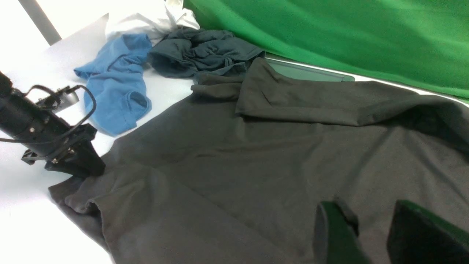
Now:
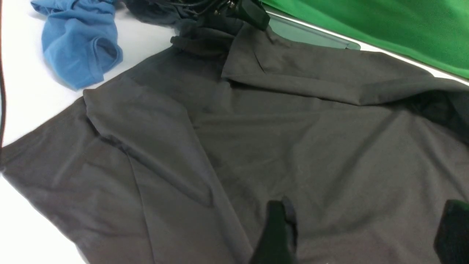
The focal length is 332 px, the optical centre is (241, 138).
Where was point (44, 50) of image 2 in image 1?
[86, 106]
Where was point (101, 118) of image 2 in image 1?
[136, 156]
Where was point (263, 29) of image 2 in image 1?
[268, 71]
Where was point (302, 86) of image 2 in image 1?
[305, 114]
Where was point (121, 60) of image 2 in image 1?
[151, 108]
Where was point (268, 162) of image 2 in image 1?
[281, 179]
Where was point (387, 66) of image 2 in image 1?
[380, 91]
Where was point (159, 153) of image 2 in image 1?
[186, 180]
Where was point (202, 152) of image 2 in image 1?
[223, 176]
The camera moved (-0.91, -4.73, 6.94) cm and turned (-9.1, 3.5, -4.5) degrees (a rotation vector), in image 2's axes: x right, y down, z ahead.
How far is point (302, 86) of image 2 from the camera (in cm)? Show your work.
In image 1: (305, 114)
Lens distortion: small
Without the rotation = (305, 114) rotated by (9.1, -3.5, 4.5) degrees = (289, 65)
Shift in y = 65 - 86 = -21 px
Pixels from centre = 65 - 138 = -73 px
Depth = (focal length * move down - pixels from centre * move ahead) / shift = (332 * (-4.73) - (-73) * 6.94) / (-21) = (-1570.36 - (-506.62)) / (-21) = -1063.74 / (-21) = 50.7 cm
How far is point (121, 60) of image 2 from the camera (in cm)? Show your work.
In image 1: (151, 108)
Lens distortion: small
Without the rotation = (151, 108) rotated by (9.1, -3.5, 4.5) degrees = (131, 44)
Shift in y = 44 - 60 = -16 px
Pixels from centre = 44 - 138 = -94 px
Depth = (focal length * move down - pixels from centre * move ahead) / shift = (332 * (-4.73) - (-94) * 6.94) / (-16) = (-1570.36 - (-652.36)) / (-16) = -918 / (-16) = 57.4 cm
